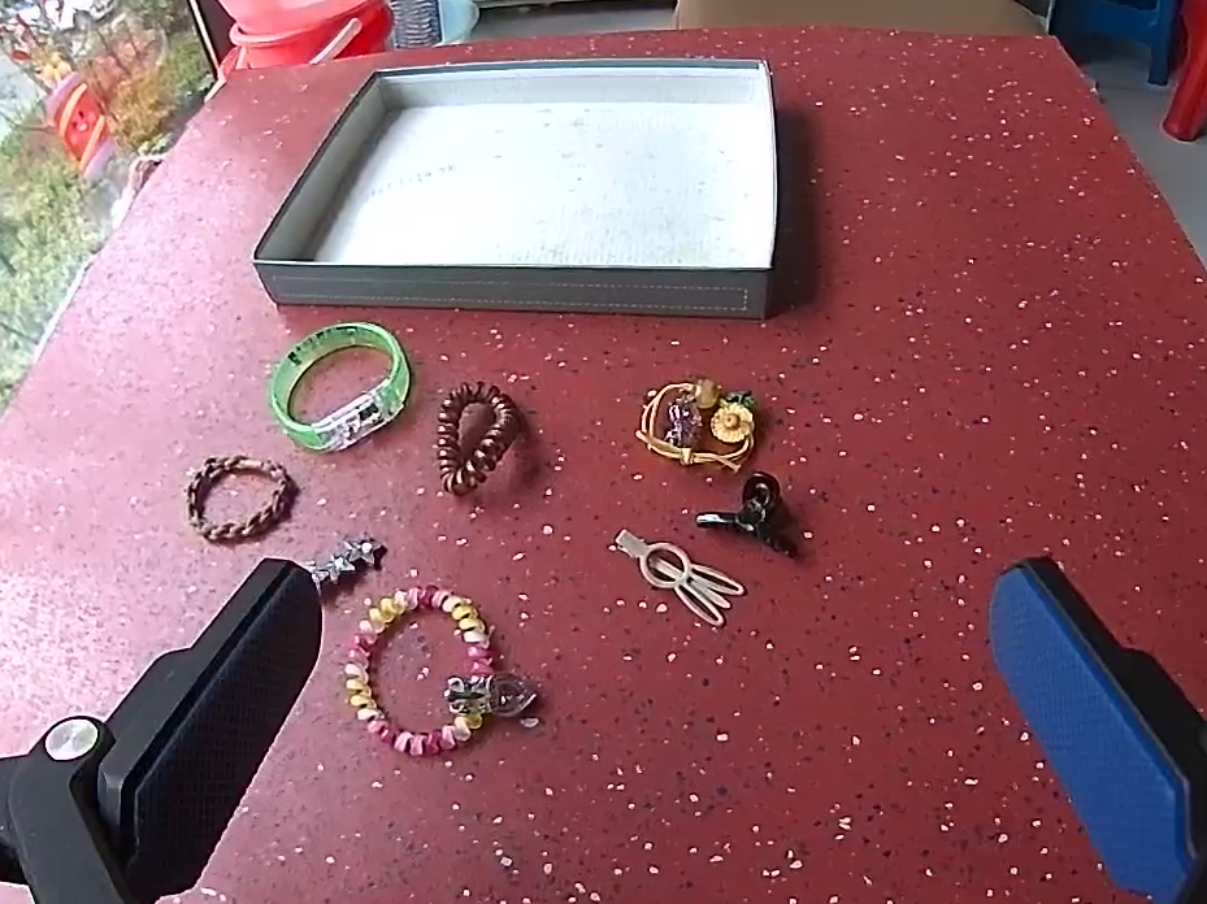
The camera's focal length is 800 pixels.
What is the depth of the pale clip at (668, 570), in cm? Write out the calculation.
Physical span ≈ 5.4 cm
Edge pixels: (615, 541), (730, 606)
Span in the image = sqrt((730 - 615)^2 + (606 - 541)^2) = 132 px
Distance = focal length * physical span / span in the image = 800 * 5.4 / 132 = 32.7 cm
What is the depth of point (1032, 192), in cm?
47.6
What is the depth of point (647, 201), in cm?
47.5
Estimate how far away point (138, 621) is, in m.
0.306
